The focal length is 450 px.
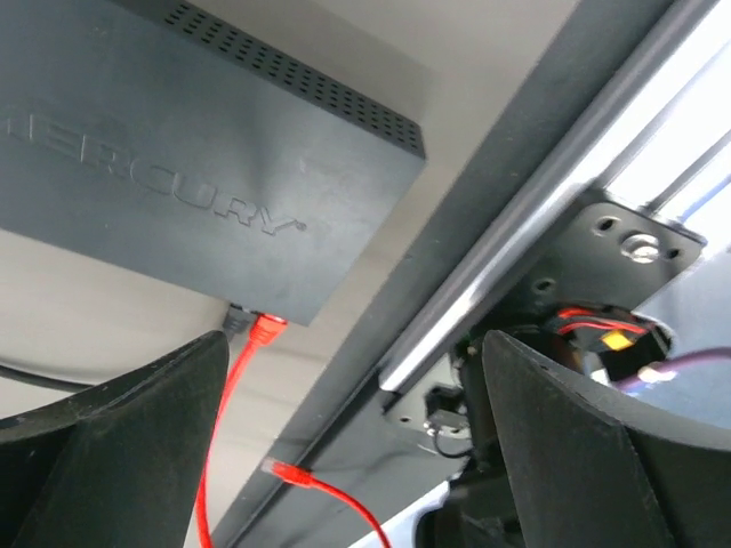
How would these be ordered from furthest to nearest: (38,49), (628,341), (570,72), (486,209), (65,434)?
(628,341) > (486,209) > (570,72) > (38,49) > (65,434)

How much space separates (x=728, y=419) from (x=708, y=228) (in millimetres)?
200

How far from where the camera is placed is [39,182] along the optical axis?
15.3 centimetres

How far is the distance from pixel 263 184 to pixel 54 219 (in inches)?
3.19

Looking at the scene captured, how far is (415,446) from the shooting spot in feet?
1.126

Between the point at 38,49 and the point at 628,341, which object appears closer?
the point at 38,49

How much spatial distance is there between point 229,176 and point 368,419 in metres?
0.219

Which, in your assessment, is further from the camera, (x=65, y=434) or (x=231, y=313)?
(x=231, y=313)

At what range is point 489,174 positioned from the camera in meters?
0.197

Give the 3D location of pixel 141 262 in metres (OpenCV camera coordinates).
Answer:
(-0.090, -0.006, 0.179)

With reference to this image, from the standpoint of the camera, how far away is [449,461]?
36.0cm

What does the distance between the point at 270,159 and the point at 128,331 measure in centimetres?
15.8

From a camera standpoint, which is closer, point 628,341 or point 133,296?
point 133,296

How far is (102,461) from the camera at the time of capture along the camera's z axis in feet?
0.248

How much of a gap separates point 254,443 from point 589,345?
25.0 centimetres

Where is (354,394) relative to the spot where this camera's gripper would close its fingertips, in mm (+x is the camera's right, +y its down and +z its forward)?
(-4, 64, 176)

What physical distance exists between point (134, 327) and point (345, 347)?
12.2cm

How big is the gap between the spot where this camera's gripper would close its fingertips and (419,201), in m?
0.072

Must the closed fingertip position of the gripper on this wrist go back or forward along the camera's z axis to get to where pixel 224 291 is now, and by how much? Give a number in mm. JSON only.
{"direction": "forward", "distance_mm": 43}

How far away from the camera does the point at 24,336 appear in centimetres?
24.9

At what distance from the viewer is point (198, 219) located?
0.165m

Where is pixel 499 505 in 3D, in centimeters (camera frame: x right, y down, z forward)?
(4.8, 8.1, 15.9)

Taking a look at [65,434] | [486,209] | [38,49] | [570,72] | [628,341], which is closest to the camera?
[65,434]

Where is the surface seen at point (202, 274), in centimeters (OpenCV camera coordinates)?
(-6.7, -0.1, 18.5)

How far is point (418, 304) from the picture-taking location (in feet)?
0.856

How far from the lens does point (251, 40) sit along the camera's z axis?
141mm

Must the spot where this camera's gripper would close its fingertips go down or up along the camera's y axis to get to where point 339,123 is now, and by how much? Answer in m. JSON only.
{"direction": "up", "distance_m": 0.068}
